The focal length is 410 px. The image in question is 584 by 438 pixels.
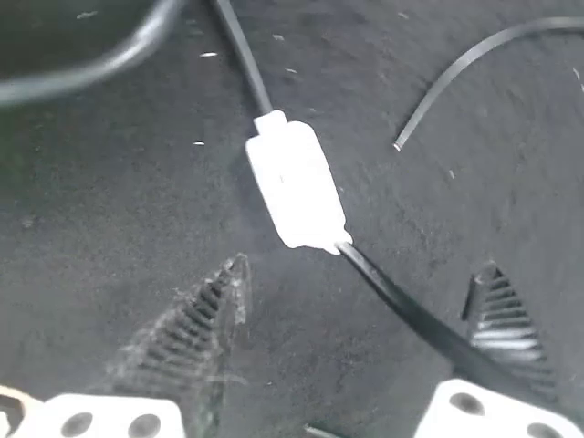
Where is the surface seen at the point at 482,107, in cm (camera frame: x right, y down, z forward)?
(9.6, -5.2, 20.5)

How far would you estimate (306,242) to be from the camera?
188mm

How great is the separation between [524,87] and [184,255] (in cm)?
18.6

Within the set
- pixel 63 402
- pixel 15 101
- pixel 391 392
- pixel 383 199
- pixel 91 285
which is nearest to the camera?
pixel 63 402

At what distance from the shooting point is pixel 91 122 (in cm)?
17.0

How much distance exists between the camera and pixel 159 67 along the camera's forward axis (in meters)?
0.169

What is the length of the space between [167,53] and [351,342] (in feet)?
0.558

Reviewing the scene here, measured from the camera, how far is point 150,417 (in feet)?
0.237

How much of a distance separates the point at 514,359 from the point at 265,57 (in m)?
0.144

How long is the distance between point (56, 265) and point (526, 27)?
243 mm

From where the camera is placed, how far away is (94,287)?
0.188 meters

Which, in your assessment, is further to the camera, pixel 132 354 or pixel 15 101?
pixel 15 101

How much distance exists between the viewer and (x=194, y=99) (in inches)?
6.92

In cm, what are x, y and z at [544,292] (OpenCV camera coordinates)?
(15.3, 4.7, 24.8)

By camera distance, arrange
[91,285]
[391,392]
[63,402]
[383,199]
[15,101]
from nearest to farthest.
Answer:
[63,402]
[15,101]
[91,285]
[383,199]
[391,392]

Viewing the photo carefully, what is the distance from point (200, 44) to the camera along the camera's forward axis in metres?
0.170

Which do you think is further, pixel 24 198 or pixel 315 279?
pixel 315 279

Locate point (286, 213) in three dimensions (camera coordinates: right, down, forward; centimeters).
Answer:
(0.0, 0.0, 18.4)

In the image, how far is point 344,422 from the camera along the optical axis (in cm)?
24.2

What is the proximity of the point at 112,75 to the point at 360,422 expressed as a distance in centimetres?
22.5

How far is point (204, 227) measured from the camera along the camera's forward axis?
7.55 inches

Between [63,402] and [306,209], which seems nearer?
[63,402]

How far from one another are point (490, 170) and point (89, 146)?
192 mm
